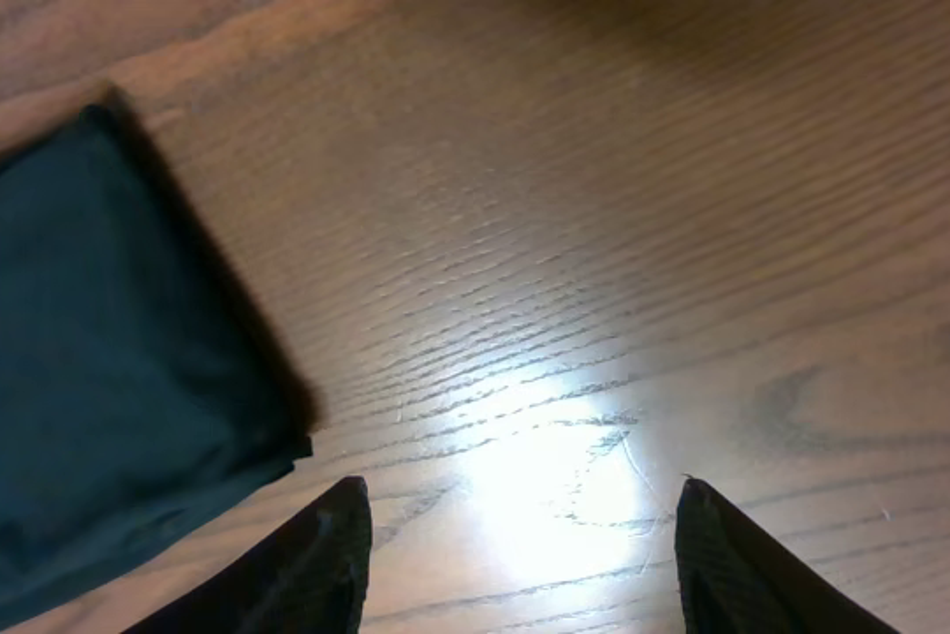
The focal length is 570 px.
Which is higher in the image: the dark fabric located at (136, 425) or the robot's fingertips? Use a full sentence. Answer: In the image, the dark fabric located at (136, 425) appears higher than the robot's fingertips.
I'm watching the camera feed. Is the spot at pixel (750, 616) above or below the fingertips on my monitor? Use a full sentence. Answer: In the 2D image, the spot at pixel (750, 616) is below the fingertips.
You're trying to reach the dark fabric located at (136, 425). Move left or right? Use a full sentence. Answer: Aligning the TCP with the dark fabric located at (136, 425) requires a shift to the left.
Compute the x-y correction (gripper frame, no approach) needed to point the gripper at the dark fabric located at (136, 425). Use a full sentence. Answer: Aligning the claw with the dark fabric located at (136, 425) in the tool frame takes 6.3 inches to the left and 2.6 inches down.
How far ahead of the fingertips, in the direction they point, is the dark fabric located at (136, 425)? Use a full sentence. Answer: In the gripper's forward direction, the gap from the tips to the dark fabric located at (136, 425) measures 4.7 inches.
